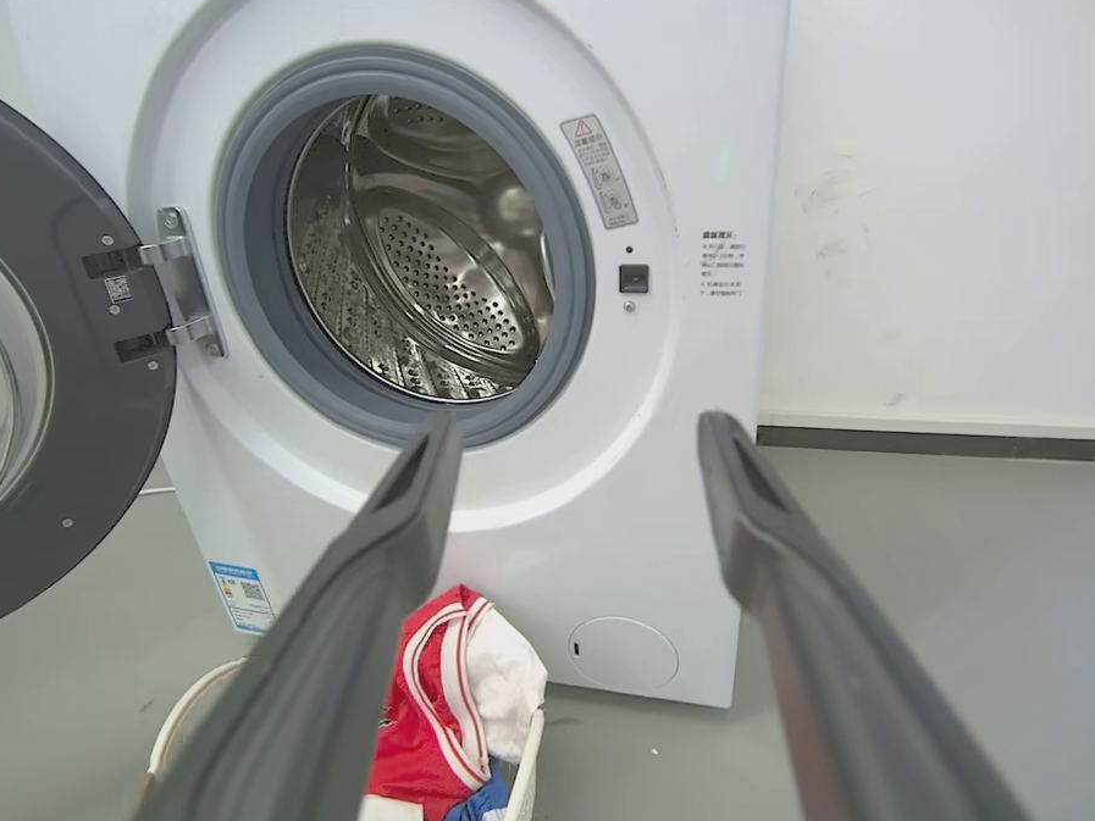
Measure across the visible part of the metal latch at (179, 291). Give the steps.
True size ≈ 11.3 cm
Edges: (157, 219), (195, 342)
Size in the image = √((195 − 157)² + (342 − 219)²) = 129 px
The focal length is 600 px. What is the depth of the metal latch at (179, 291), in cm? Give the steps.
Depth = focal length × true size / size in the image = 600 × 11.3 / 129 = 52.6 cm
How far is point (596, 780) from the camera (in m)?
0.59
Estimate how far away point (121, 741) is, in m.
0.66
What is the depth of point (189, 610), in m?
0.84
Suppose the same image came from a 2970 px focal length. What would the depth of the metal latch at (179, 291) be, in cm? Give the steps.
Depth = focal length × true size / size in the image = 2970 × 11.3 / 129 = 260.2 cm
